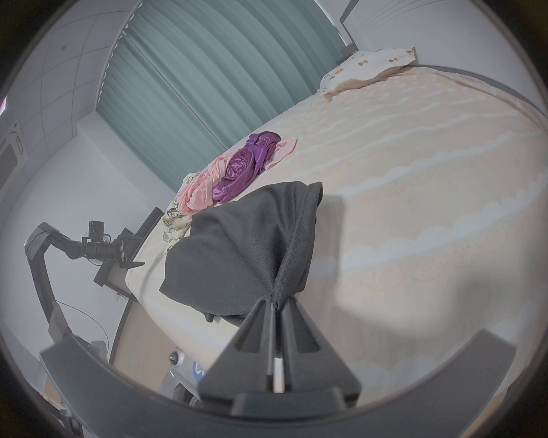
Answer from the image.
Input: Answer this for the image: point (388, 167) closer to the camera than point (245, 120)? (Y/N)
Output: Y
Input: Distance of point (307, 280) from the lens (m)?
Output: I'd estimate 0.111 m.
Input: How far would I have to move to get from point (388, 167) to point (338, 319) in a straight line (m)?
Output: Around 0.153 m, point to point.
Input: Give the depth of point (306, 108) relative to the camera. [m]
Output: Maybe 0.567 m.
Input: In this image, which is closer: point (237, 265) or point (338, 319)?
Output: Point (338, 319), I think.
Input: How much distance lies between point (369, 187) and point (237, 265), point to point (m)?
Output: I get 0.150 m.
